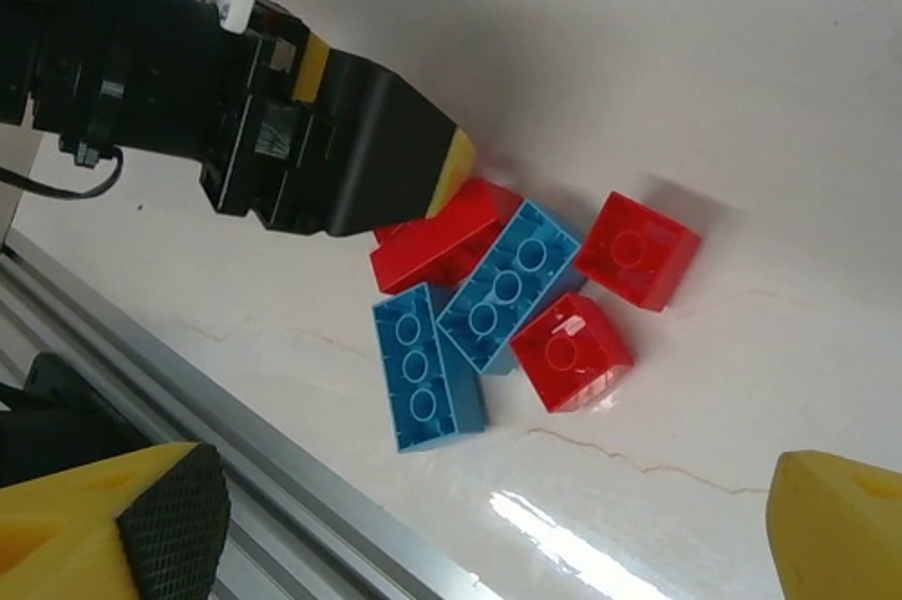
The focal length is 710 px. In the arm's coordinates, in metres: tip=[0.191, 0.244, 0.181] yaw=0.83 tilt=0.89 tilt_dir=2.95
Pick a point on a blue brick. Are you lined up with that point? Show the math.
Blue brick: pixel (526, 271)
Spot straight below the gripper: (774, 443)
Offset right in the image: about -0.079 m
Offset up in the image: about 0.061 m
Image right, in the arm's axes = (cos(yaw), sin(yaw)) = (cos(0.83), sin(0.83)) = (0.675, 0.738)
Image up, in the arm's axes = (-sin(yaw), cos(yaw)) = (-0.738, 0.675)
Move = offset right * image right + offset up * image up = -0.079 * (0.675, 0.738) + 0.061 * (-0.738, 0.675) = (-0.098, -0.017) m
Goal = tip + move = (0.191, 0.244) + (-0.098, -0.017) = (0.093, 0.227) m
Length of the move = sqrt((-0.098)^2 + (-0.017)^2) = 0.099 m
Lined up (within 0.02 m)? 0.099 >= 0.02, so no
